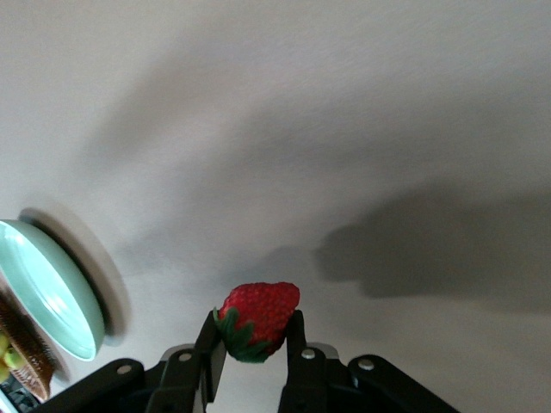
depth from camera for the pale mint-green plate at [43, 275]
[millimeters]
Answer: About 435 millimeters.
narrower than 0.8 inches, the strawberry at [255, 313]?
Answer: no
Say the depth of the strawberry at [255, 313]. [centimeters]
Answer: It's 14.2 centimeters away.
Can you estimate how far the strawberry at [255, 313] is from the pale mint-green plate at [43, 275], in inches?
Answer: Around 16.6 inches.
